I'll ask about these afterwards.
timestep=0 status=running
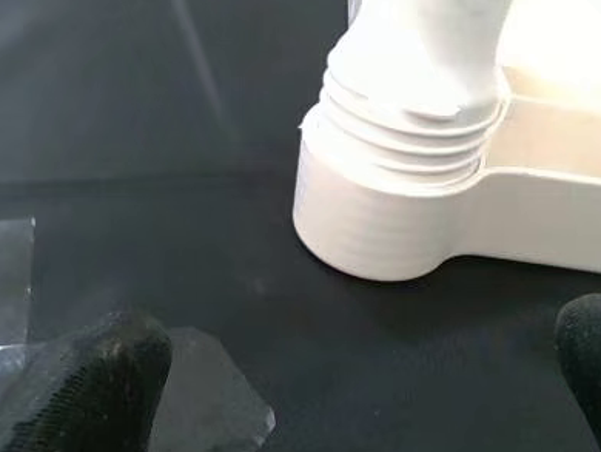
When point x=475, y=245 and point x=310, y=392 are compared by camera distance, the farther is point x=475, y=245.
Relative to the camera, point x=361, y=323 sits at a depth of 0.189 m.
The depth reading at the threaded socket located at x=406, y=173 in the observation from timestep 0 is 0.173 m.
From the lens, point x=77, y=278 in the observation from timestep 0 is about 0.194 m away.
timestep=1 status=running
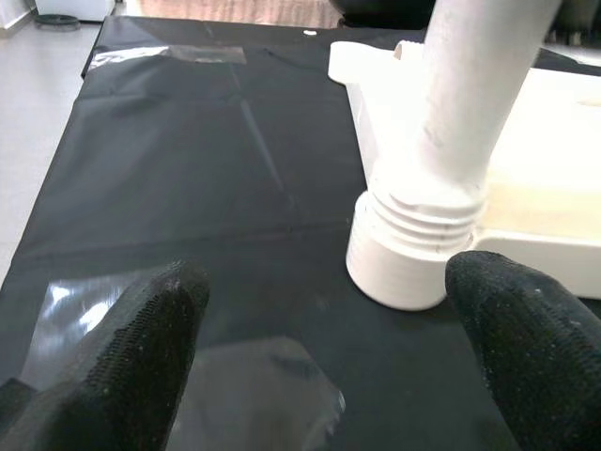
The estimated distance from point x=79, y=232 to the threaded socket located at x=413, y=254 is 0.186 m.
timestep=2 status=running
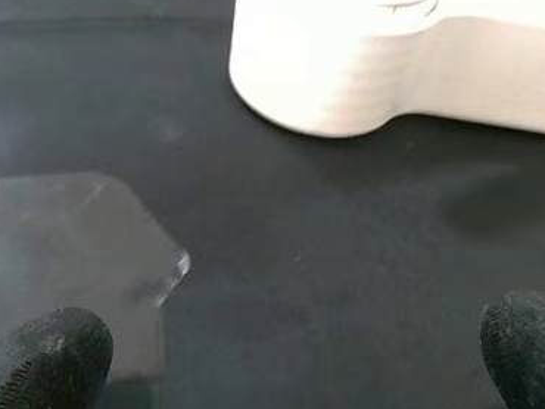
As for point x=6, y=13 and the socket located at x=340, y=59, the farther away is point x=6, y=13.
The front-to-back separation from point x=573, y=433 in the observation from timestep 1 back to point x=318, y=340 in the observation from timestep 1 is 0.113 m.
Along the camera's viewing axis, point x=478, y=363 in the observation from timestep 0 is 0.182 m out.
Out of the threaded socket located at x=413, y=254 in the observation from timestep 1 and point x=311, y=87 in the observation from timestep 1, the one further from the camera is point x=311, y=87 in the observation from timestep 1.
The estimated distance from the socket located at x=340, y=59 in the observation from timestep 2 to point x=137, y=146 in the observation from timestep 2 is 0.059 m.
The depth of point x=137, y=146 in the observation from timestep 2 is 0.164 m.
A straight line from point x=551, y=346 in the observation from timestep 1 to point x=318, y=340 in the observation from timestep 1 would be 0.119 m long.
